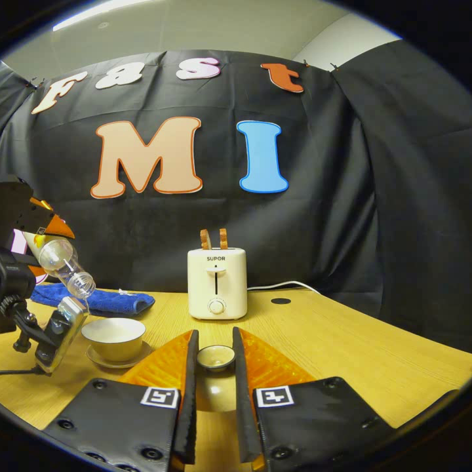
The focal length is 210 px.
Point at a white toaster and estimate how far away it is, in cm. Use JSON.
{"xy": [216, 264], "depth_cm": 46.6}
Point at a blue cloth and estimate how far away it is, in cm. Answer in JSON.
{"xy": [114, 305], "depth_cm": 43.6}
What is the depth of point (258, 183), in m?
0.72
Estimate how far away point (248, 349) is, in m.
0.12
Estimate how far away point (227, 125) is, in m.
0.68
